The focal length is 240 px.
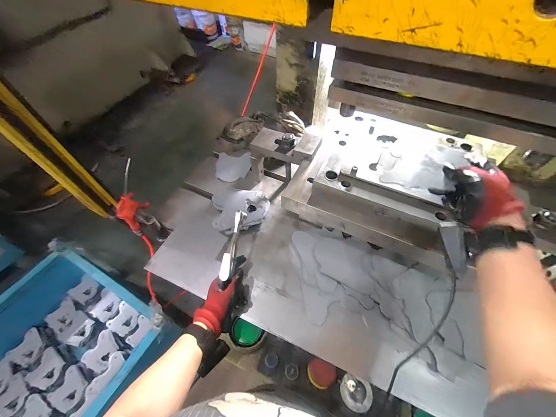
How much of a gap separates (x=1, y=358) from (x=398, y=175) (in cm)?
181.4

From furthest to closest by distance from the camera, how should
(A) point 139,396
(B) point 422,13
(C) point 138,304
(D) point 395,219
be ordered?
(C) point 138,304 → (D) point 395,219 → (A) point 139,396 → (B) point 422,13

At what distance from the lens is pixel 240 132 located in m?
0.855

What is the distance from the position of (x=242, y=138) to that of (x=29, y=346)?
4.733 feet

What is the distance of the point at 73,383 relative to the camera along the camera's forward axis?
1.080 metres

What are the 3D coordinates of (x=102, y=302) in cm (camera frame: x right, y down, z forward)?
(-90.9, 48.8, 124.3)

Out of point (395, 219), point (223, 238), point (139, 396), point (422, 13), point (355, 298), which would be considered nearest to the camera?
point (422, 13)

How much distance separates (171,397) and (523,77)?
594mm

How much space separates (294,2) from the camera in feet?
0.671

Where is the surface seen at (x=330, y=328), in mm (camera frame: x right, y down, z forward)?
(116, 268, 533)

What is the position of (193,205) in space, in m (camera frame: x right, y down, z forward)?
(-0.243, -0.008, 0.694)

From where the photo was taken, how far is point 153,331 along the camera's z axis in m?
1.004

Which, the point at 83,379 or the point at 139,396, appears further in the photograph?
the point at 83,379

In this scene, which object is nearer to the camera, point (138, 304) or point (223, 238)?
point (223, 238)

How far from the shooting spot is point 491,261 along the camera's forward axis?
0.315 m

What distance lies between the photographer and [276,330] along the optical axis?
1.724 ft

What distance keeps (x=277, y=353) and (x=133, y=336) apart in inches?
37.24

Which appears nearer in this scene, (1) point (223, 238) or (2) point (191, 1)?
(2) point (191, 1)

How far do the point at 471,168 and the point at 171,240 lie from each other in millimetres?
673

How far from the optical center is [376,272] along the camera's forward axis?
55.5 centimetres

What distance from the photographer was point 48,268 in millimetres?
1169

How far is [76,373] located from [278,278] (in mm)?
1199

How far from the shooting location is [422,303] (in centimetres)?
50.4
